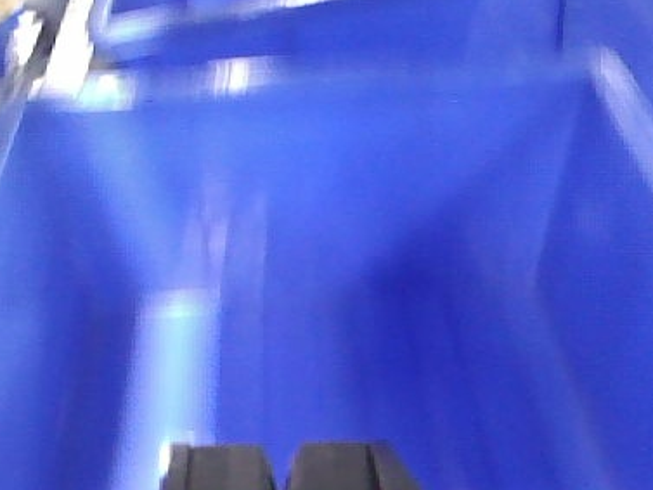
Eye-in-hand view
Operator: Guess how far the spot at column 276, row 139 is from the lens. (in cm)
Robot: Approximately 52 cm
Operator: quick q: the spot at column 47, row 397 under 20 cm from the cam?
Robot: No
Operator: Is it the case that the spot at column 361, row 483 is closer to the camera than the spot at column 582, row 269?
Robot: Yes
